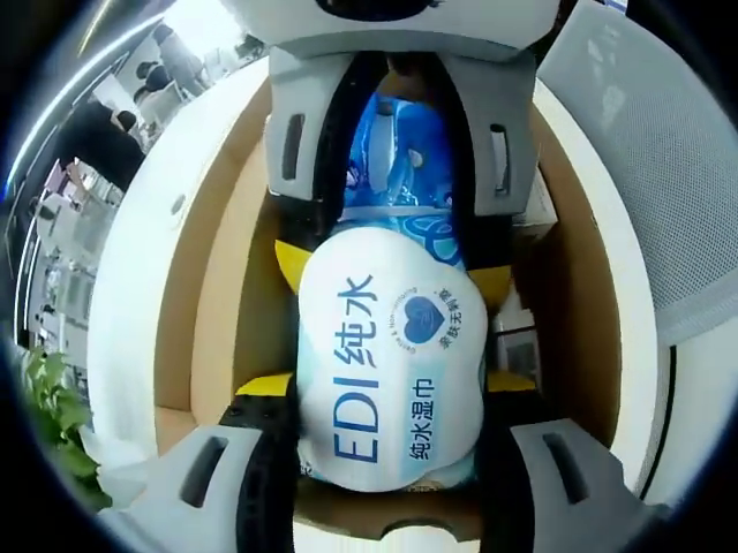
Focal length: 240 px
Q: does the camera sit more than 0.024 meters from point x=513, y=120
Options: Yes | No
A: Yes
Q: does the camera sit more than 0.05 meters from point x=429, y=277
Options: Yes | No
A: Yes
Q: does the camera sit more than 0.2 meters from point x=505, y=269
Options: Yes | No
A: No
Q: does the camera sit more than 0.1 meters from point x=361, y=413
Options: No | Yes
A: No
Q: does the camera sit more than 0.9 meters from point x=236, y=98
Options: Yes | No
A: No
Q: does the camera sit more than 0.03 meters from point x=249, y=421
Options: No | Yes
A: Yes
